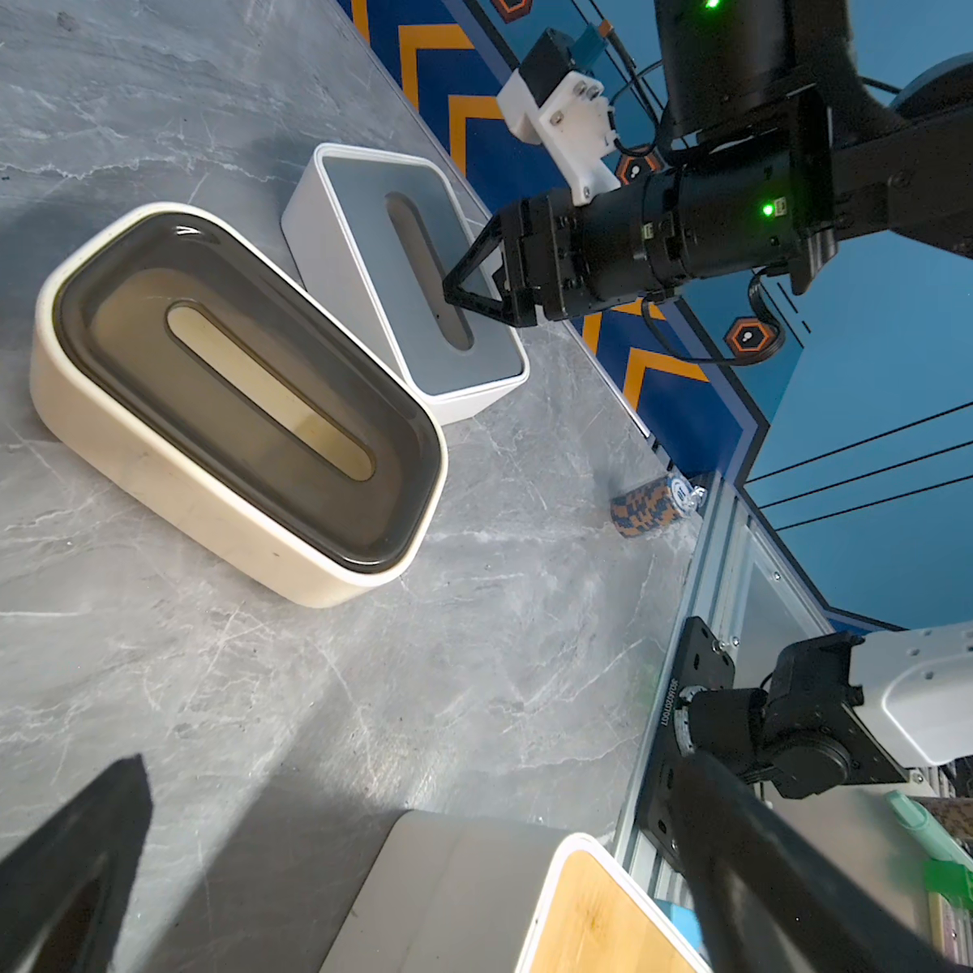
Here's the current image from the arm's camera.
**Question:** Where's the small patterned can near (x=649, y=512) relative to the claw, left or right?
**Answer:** Right.

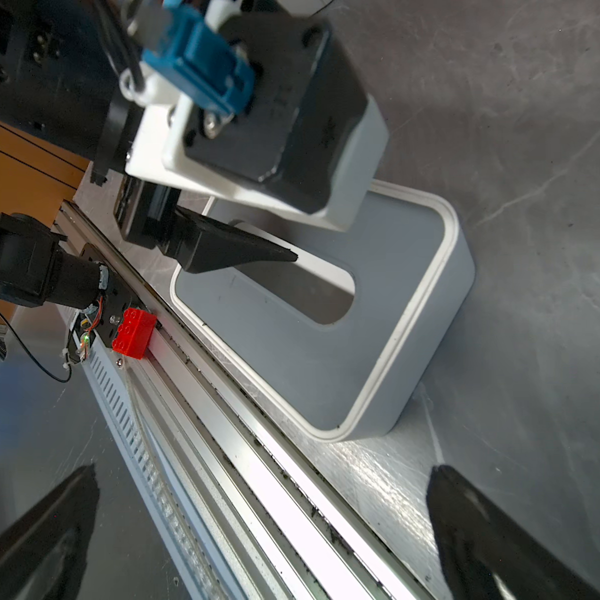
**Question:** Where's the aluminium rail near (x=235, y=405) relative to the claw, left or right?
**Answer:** Left.

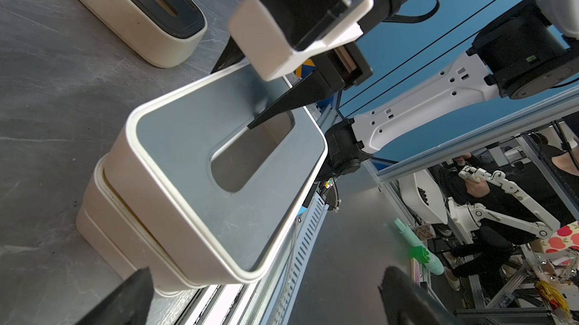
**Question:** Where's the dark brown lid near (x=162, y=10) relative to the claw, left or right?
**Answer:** Left.

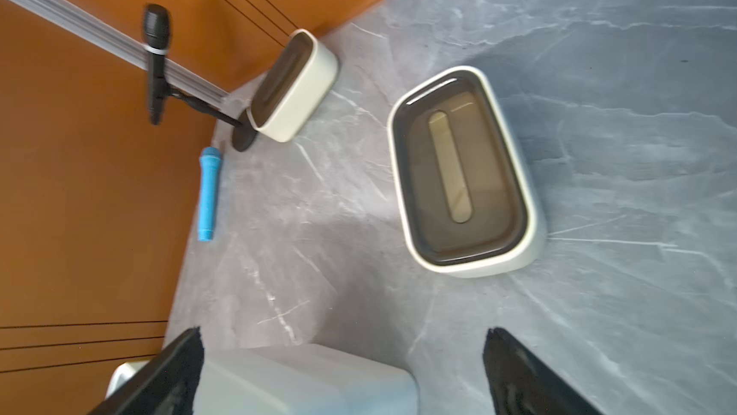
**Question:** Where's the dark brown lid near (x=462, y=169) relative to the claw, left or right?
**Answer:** Right.

